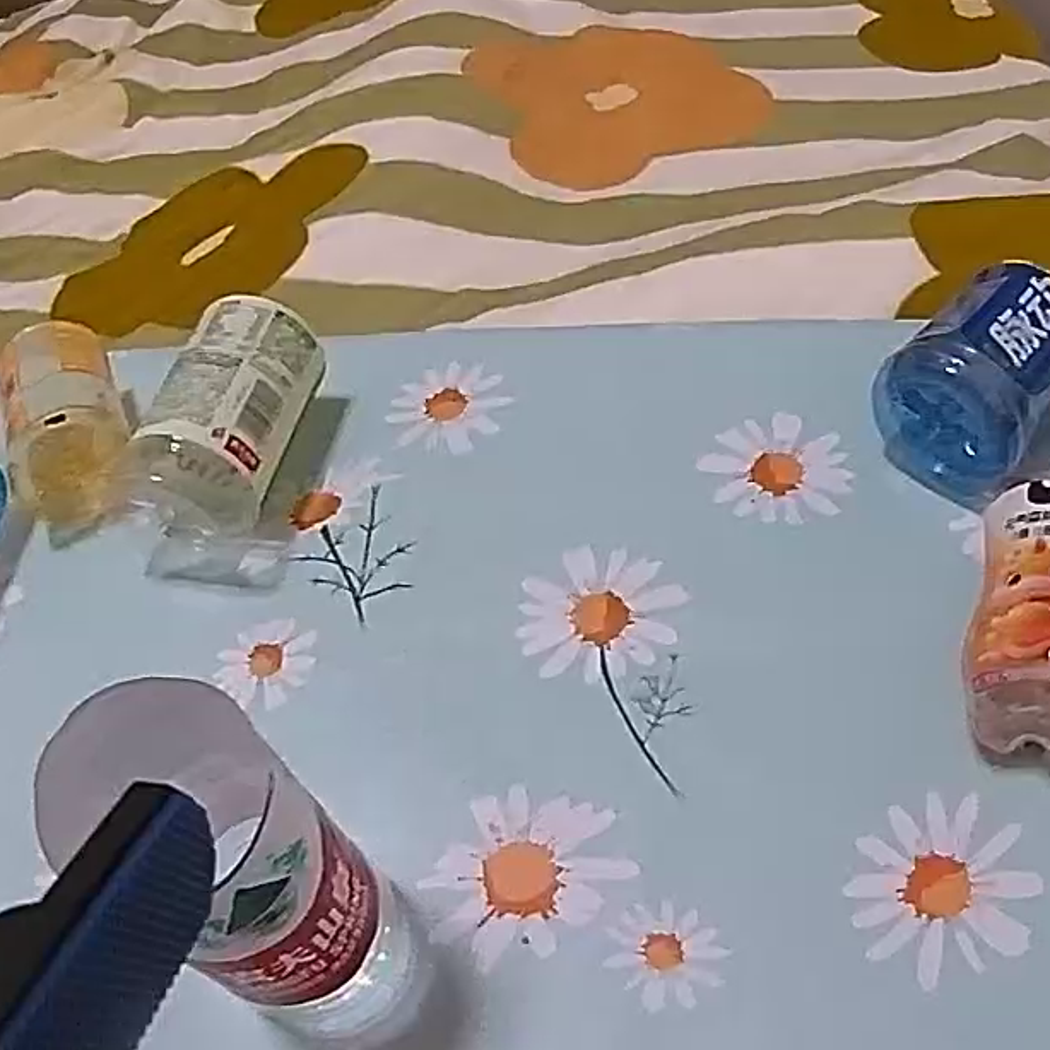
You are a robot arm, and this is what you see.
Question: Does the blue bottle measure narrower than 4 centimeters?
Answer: no

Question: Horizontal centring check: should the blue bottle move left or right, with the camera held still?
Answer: left

